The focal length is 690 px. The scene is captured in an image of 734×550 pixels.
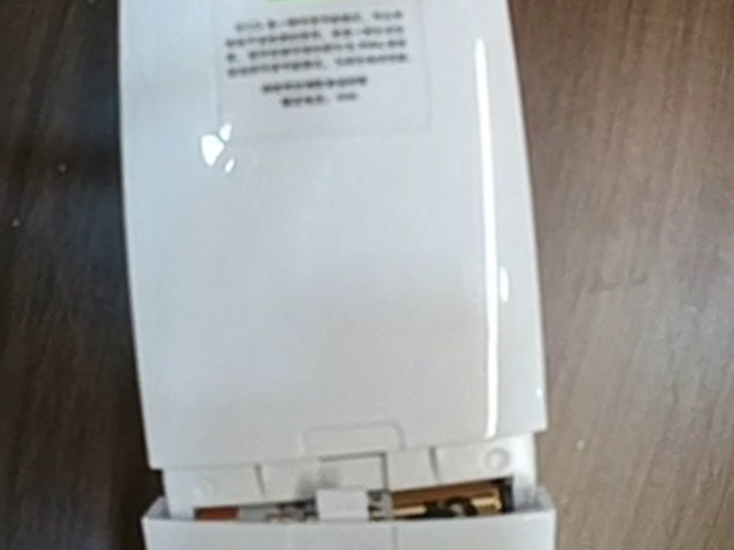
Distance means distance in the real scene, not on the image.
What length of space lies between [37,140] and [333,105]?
0.169 ft

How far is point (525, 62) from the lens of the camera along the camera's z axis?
0.110m

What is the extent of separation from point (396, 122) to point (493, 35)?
0.019 m

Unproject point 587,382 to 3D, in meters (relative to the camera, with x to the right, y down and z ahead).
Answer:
(0.036, 0.018, 0.108)

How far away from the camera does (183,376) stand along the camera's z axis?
0.283ft

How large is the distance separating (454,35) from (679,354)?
65 mm

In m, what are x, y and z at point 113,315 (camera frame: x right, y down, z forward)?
(-0.039, 0.006, 0.102)

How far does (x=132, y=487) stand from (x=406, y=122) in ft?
0.226

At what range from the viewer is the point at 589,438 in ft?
0.353

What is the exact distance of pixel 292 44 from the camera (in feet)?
0.283

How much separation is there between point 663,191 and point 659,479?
4.9 centimetres

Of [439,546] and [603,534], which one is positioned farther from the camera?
[603,534]

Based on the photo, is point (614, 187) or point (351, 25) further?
point (614, 187)

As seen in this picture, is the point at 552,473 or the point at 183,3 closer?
the point at 183,3

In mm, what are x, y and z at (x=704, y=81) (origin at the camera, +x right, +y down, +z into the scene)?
(62, -35, 113)

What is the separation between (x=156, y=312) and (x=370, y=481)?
3.5 cm

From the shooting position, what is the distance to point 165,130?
0.281 feet

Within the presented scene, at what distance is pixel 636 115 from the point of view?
111mm

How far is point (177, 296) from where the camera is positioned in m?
0.086

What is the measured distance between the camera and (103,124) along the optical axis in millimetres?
103

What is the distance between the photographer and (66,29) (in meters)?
0.104
